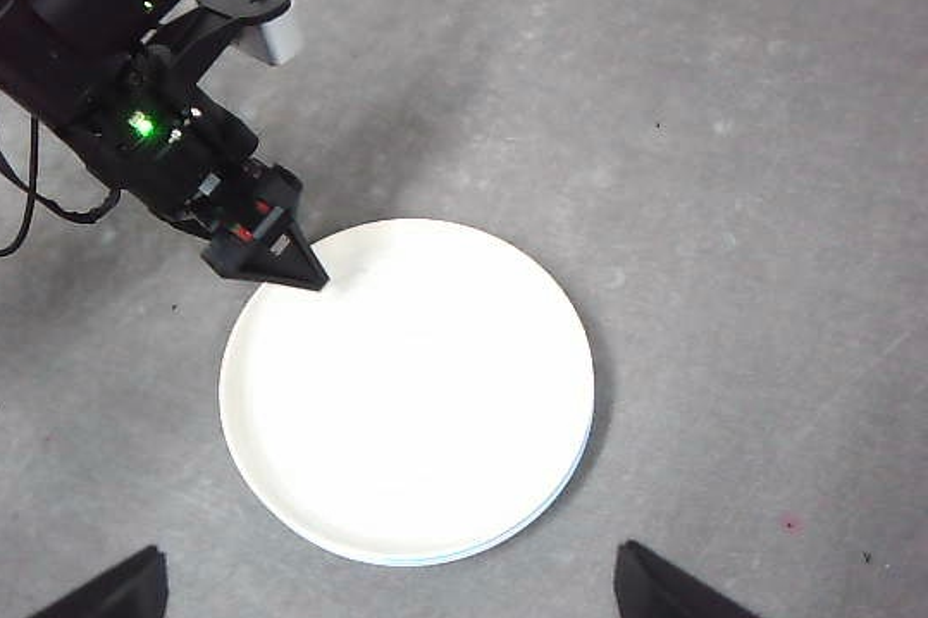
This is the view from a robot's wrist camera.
> Sighting down the gripper, is the white plate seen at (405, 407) within 5 cm of that line?
no
> What's the forward offset of the white plate from the fingertips along the tool axis in centimeters?
30.3 cm along the approach axis.
